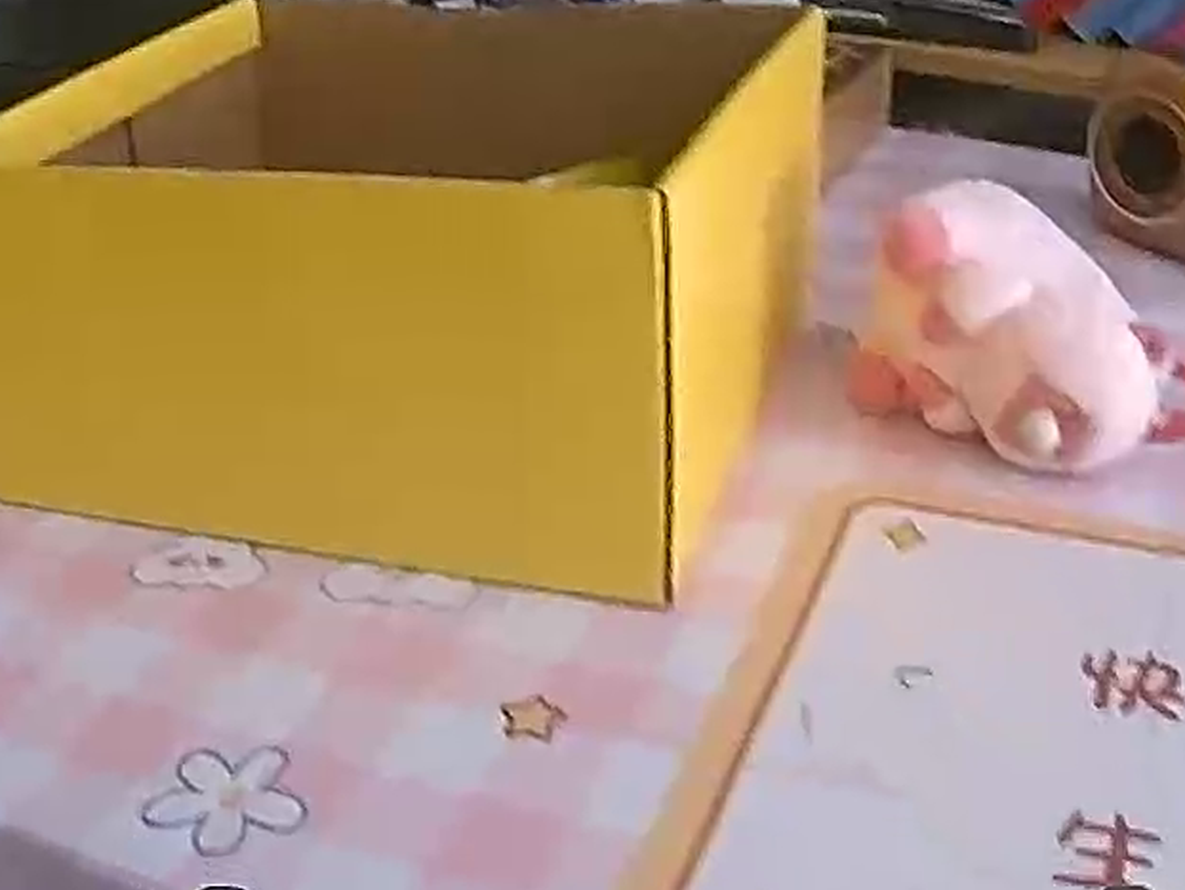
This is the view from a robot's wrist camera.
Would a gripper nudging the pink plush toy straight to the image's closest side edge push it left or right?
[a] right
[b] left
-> a
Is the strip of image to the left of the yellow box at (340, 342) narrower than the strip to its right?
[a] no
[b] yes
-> b
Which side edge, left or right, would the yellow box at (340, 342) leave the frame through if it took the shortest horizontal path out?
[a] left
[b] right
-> a
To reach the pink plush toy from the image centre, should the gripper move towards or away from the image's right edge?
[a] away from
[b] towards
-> b
